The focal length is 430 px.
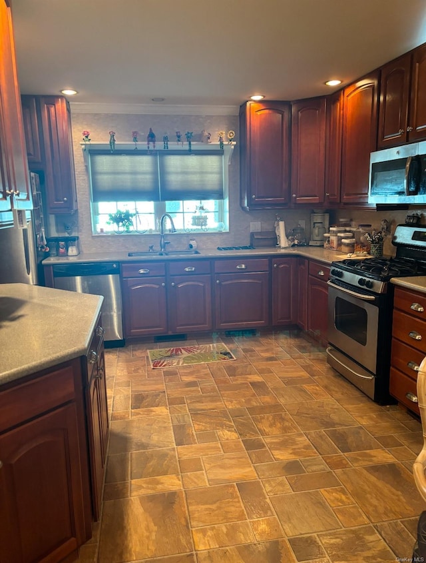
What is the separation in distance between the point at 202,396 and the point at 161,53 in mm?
2471

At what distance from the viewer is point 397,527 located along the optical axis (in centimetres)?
188

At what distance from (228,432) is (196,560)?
0.99 meters

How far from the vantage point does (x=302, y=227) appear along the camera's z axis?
5.05m

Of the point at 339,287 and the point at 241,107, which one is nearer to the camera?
the point at 339,287

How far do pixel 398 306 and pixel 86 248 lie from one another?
3276 mm

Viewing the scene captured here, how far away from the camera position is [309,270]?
13.9 ft

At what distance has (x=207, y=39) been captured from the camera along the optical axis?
277 cm

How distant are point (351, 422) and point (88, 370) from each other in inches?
71.4

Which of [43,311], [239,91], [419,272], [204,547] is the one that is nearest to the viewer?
[204,547]

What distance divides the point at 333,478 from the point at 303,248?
284cm

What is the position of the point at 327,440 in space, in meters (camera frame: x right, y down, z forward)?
(0.69, 0.95, 2.58)

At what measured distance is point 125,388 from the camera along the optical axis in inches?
133

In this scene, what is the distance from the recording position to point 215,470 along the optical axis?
7.61 ft

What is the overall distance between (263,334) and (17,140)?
10.5 feet

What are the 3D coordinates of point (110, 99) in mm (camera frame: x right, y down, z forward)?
(-1012, -1788, 4219)

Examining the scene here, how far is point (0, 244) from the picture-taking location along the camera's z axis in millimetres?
2910

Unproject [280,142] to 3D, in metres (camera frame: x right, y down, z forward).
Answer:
(0.71, -1.46, 4.51)

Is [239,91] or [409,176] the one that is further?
[239,91]

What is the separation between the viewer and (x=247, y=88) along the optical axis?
13.0ft

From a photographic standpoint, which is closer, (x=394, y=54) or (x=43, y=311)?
(x=43, y=311)

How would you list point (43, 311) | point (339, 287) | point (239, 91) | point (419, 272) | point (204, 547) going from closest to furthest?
point (204, 547), point (43, 311), point (419, 272), point (339, 287), point (239, 91)

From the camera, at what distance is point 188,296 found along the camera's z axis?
4406mm
